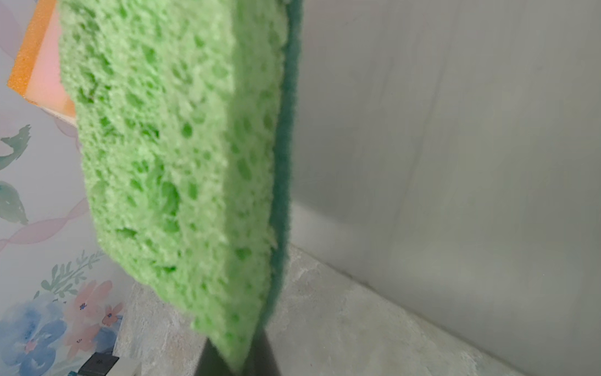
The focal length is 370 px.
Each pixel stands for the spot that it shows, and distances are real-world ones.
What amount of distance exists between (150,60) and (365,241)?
0.241 feet

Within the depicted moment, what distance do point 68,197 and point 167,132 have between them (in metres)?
0.671

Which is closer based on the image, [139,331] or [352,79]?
[352,79]

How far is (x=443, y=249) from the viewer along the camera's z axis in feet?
0.327

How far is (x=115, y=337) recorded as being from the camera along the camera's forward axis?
0.781 m

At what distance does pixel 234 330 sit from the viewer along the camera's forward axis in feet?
0.259

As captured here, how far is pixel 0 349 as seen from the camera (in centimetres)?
58.8

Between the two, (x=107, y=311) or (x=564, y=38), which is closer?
(x=564, y=38)

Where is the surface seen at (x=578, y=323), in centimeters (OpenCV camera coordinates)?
(5.2, 2.3, 8.6)

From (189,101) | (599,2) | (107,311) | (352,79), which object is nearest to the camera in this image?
(189,101)

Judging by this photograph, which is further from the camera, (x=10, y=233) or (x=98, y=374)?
(x=10, y=233)

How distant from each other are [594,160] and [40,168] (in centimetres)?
68.6

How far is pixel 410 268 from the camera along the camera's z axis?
103mm

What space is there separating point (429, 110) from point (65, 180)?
2.202 feet

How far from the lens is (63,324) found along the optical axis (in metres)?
0.672

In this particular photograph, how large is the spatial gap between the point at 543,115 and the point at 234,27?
7.5 cm

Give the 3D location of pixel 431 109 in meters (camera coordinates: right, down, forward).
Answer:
(0.034, -0.021, 0.105)

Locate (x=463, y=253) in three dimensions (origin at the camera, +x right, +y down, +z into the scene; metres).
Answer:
(0.037, 0.013, 0.097)

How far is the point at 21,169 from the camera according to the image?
536mm

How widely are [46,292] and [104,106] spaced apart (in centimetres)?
71.1

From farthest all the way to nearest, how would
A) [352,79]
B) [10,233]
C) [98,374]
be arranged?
[10,233], [98,374], [352,79]

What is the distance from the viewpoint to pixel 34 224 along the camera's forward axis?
0.575m

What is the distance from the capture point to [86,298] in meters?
0.696
